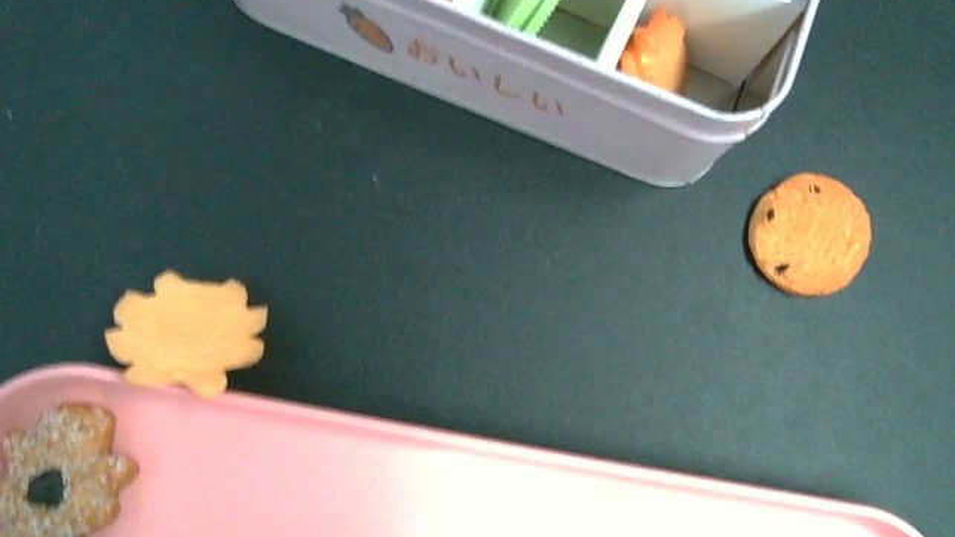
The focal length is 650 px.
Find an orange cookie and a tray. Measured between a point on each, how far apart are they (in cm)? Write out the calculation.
Orange cookie: at (810, 236), depth ≈ 21.6 cm
Tray: at (412, 533), depth ≈ 19.8 cm
Gap in the image plane ≈ 16.0 cm
Depth gap = 21.6 - 19.8 = 1.8 cm
Total distance = √(gap in the image plane² + depth gap²) = √(16.0² + 1.8²) = 16.1 cm
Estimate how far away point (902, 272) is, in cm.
22.3
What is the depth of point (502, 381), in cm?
20.8
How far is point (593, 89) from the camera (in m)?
0.172
